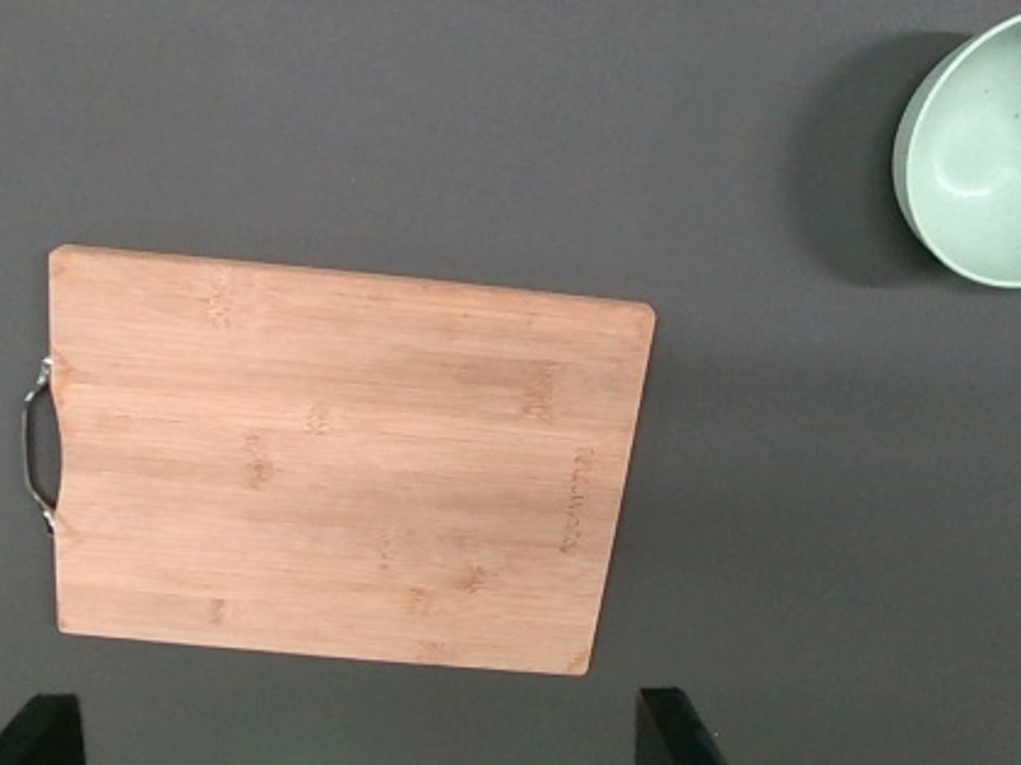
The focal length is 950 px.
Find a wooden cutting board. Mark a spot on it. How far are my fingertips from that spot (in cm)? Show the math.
Where the fingertips would meet: at (363, 752), depth ≈ 16.4 cm
Wooden cutting board: at (321, 463), depth ≈ 54.9 cm
Ahead = object depth − fingertip depth = 54.9 − 16.4 = 38.5 cm
Right of the fingertips ≈ -4.8 cm
Down from the fingertips ≈ -2.2 cm
Distance = √(ahead² + right² + down²) = √(38.5² + (-4.8)² + (-2.2)²) = 38.9 cm
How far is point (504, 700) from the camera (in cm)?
61.1
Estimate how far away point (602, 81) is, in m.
0.49
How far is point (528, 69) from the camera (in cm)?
49.3
